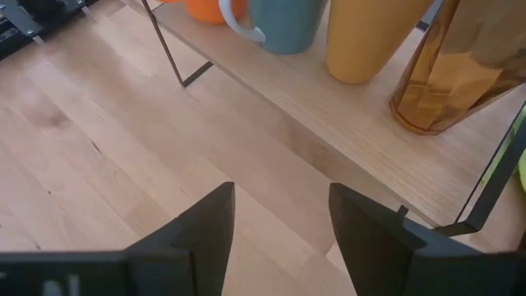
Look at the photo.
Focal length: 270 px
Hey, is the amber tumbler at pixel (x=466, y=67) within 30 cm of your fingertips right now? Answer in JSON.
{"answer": true}
